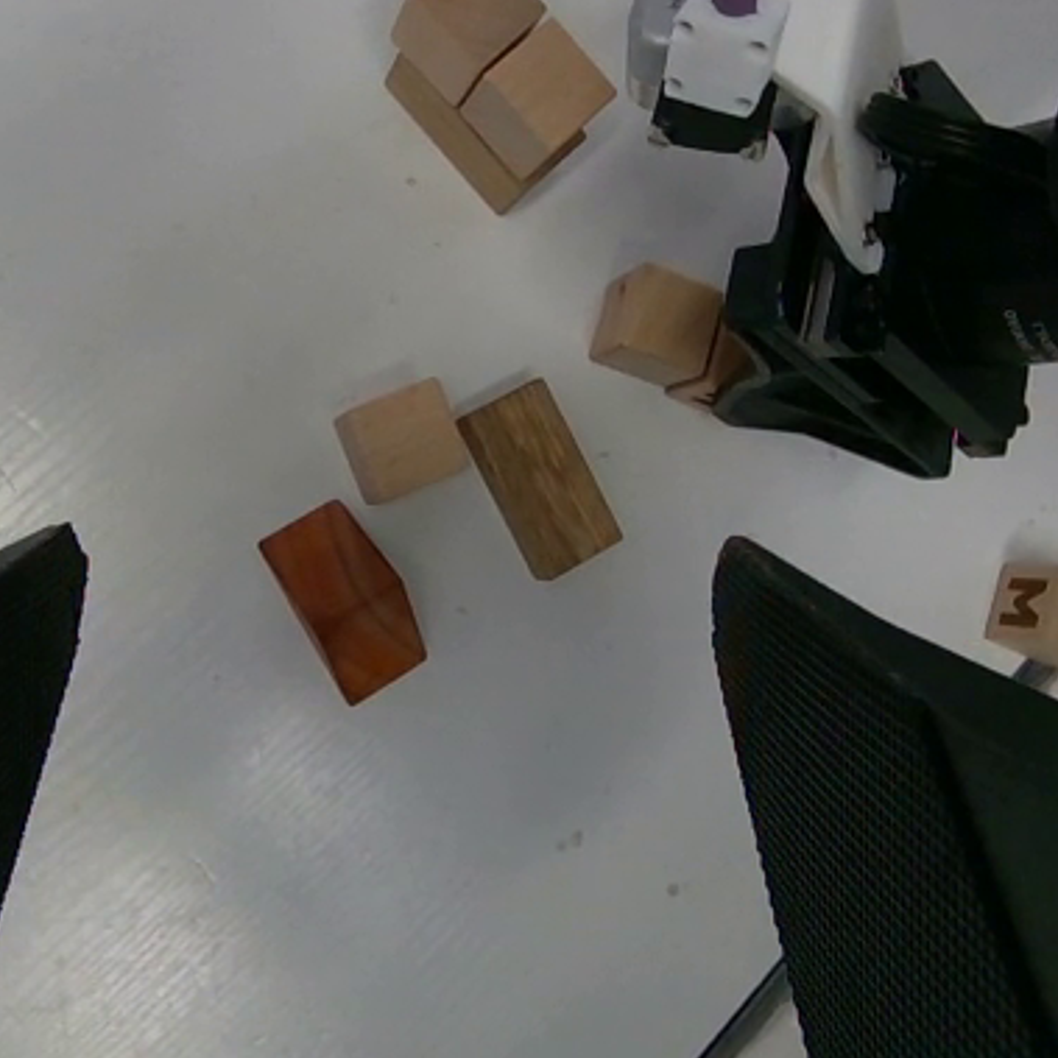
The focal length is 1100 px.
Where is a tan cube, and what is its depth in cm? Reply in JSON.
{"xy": [403, 442], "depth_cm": 32.6}
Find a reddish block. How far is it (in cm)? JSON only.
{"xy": [341, 604], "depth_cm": 32.0}
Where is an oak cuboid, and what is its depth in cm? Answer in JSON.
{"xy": [542, 478], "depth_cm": 35.2}
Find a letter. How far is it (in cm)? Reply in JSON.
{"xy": [1053, 615], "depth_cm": 38.0}
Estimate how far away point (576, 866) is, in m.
0.356
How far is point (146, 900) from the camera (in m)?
0.323
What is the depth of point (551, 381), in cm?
37.1
